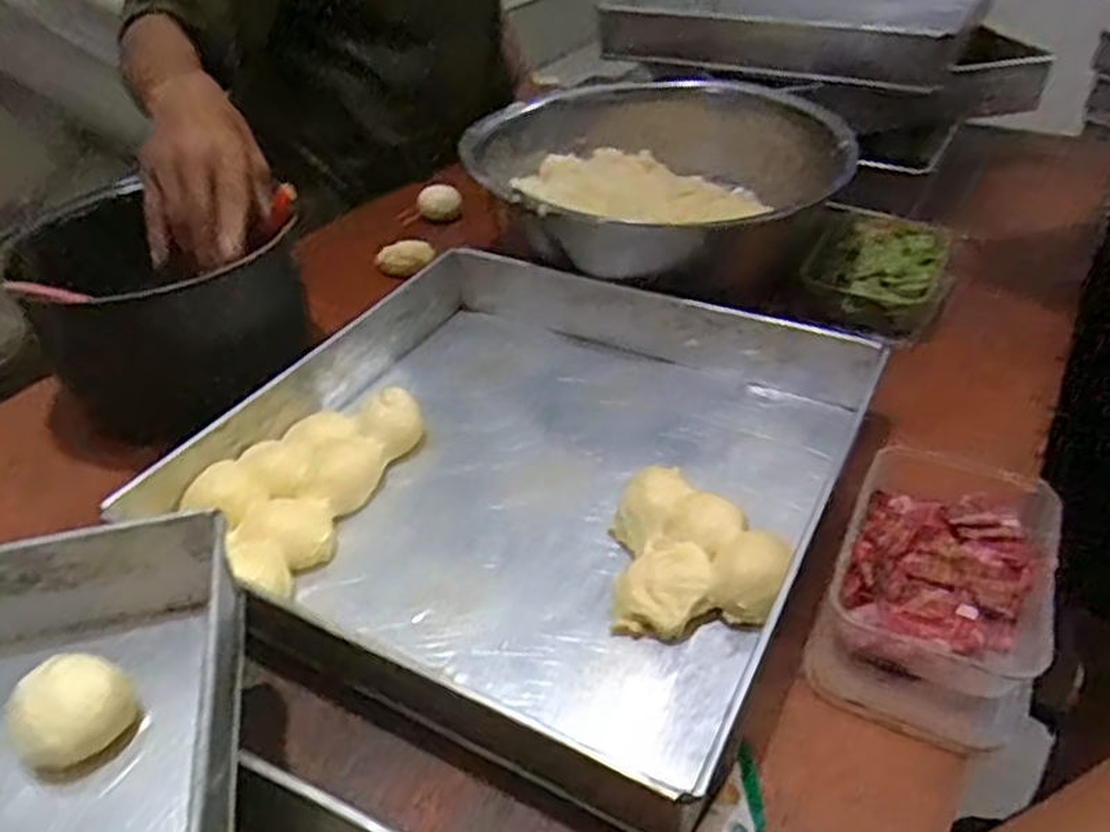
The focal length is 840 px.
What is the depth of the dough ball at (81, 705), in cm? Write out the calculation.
Edges: (5, 712), (140, 712)
Actual span: about 6.3 cm
Span in pixels = 140 - 5 = 135 px
Distance from the camera = focal length * actual span / span in pixels = 840 * 6.3 / 135 = 39.2 cm
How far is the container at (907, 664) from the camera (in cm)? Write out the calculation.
Edges: (994, 466), (901, 731)
Actual span: about 17.2 cm
Span in pixels = sqrt((994 - 901)^2 + (731 - 466)^2) = 281 px
Distance from the camera = focal length * actual span / span in pixels = 840 * 17.2 / 281 = 51.4 cm
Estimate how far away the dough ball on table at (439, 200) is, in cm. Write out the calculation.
Edges: (416, 202), (462, 202)
Actual span: about 5.4 cm
Span in pixels = 462 - 416 = 46 px
Distance from the camera = focal length * actual span / span in pixels = 840 * 5.4 / 46 = 98.6 cm
